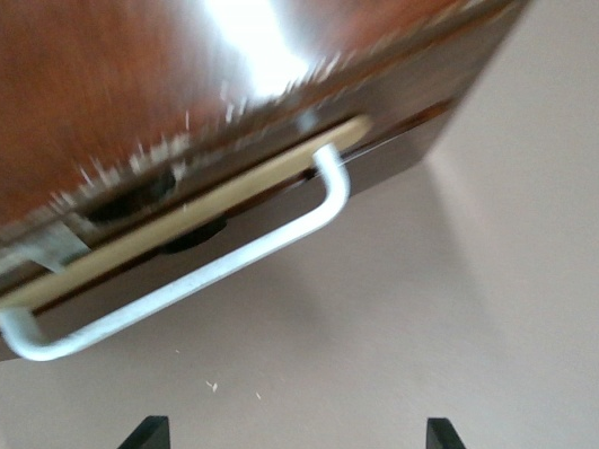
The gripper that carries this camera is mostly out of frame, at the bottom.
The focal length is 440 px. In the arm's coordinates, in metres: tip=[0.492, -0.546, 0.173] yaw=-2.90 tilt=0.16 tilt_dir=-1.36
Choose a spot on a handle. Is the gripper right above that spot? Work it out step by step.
Handle: pixel (19, 327)
Where the gripper would land: (311, 372)
Error right in the image ≈ -0.122 m
Error up in the image ≈ 0.043 m
Image right, in the arm's axes = (cos(yaw), sin(yaw)) = (cos(-2.90), sin(-2.90)) = (-0.971, -0.239)
Image up, in the arm's axes = (-sin(yaw), cos(yaw)) = (0.239, -0.971)
Move = error right * image right + error up * image up = -0.122 * (-0.971, -0.239) + 0.043 * (0.239, -0.971) = (0.129, -0.013) m
Target = tip + move = (0.492, -0.546) + (0.129, -0.013) = (0.621, -0.559) m
Length of the move = sqrt(0.129^2 + (-0.013)^2) = 0.130 m
Lined up (within 0.02 m)? 0.130 >= 0.02, so no
